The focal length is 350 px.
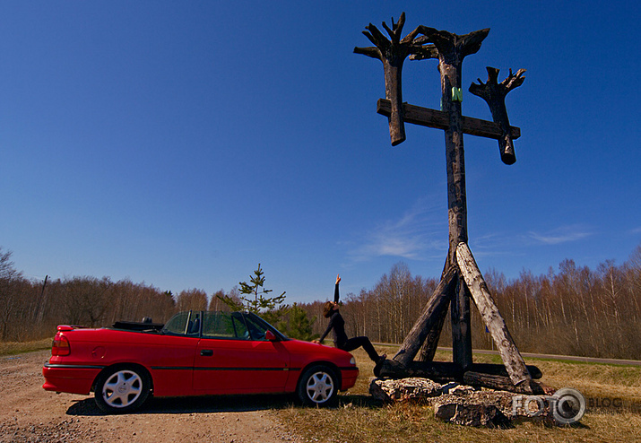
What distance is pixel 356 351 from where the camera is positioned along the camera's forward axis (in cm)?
2620

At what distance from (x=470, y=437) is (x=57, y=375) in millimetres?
5194

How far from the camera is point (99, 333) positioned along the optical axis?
476cm

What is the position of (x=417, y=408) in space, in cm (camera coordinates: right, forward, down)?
(140, 500, 271)

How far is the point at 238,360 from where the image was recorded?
16.8ft

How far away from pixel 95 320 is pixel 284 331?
28945 mm

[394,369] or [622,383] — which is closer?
[394,369]

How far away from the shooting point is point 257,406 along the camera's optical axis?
5.24 metres

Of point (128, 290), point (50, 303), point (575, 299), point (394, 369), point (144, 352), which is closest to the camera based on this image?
point (144, 352)

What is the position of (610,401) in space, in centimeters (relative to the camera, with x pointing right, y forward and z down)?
(706, 841, 438)

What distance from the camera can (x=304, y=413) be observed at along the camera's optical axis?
4758 millimetres

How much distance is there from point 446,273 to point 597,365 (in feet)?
46.1

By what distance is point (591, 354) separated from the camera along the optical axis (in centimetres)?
2431

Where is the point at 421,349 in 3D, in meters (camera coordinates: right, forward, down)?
(1.98, 6.74, 2.49)

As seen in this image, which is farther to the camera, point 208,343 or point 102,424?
point 208,343

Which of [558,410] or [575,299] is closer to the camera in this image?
[558,410]

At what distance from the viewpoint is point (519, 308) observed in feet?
139

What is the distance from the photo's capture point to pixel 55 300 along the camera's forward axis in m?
53.8

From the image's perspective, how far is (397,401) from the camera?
5375 millimetres

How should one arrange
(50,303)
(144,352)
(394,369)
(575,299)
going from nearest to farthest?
(144,352)
(394,369)
(575,299)
(50,303)

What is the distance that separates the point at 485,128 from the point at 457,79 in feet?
4.04

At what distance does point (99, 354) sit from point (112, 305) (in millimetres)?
60461

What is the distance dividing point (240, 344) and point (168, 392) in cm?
113
